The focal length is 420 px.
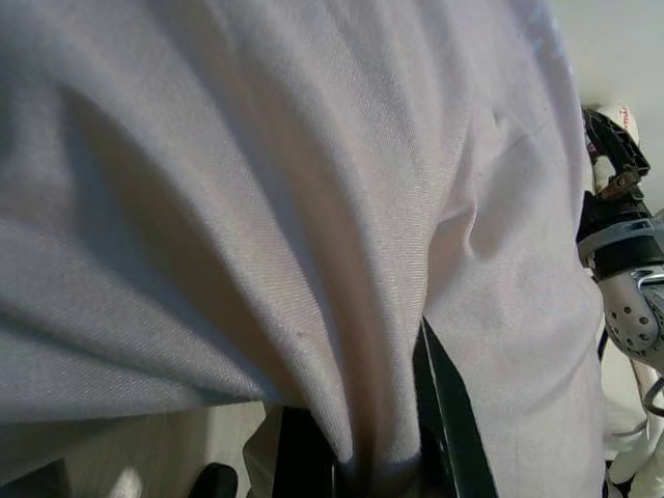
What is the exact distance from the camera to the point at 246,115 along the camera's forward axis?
6.4cm

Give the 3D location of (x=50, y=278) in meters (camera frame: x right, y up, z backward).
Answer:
(-0.043, -0.004, -0.062)

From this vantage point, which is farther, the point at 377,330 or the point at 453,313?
the point at 453,313

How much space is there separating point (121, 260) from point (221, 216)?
0.057 feet

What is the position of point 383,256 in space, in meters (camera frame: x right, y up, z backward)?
(0.007, -0.001, -0.065)

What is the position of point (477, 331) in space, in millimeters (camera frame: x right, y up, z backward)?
(39, -23, -116)

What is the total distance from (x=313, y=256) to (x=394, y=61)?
43 millimetres

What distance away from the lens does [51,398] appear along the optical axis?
63 mm

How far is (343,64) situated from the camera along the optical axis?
73mm

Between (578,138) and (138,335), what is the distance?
216mm

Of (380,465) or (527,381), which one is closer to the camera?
(380,465)

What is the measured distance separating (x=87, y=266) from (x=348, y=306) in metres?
0.040

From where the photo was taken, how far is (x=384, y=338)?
65 millimetres

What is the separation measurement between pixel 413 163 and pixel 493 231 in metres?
0.069

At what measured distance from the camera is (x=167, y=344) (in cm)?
6.3

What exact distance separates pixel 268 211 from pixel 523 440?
103 millimetres

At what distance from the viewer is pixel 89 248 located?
6.3 cm

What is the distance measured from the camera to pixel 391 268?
0.066 meters

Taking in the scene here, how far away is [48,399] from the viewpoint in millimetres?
63

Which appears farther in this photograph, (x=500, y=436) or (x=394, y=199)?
(x=500, y=436)

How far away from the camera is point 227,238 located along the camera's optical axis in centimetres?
6.1
